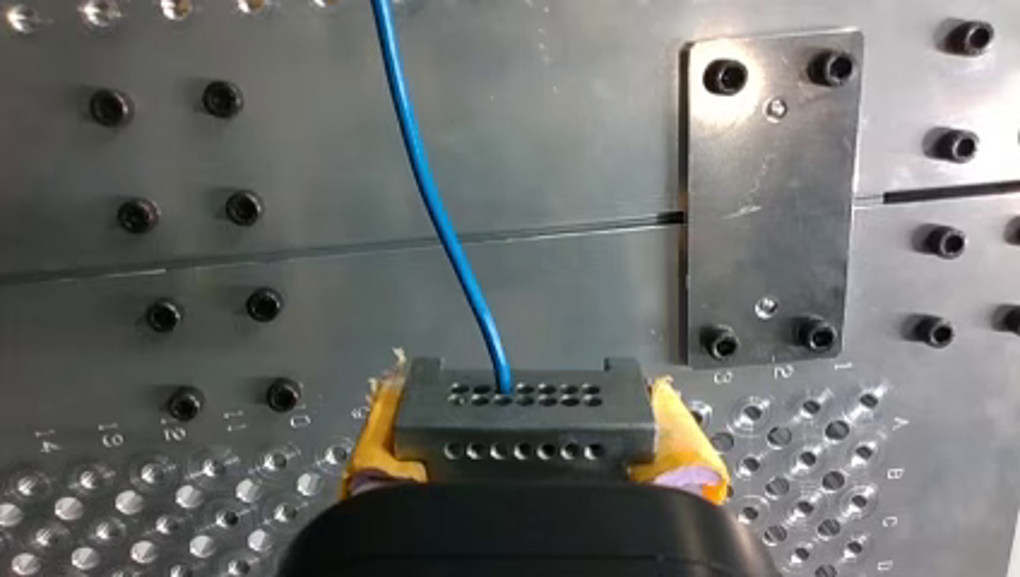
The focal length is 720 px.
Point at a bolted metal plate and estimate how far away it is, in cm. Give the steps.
Pixel: (773, 126)
Edges: (774, 37), (774, 359)
Apparent size = 359 − 37 = 322 px
Real size ≈ 9.8 cm
Depth = focal length × real size ÷ apparent size = 720 × 9.8 ÷ 322 = 21.9 cm
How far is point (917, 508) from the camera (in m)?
0.265
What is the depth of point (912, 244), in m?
0.230
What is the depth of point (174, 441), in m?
0.236
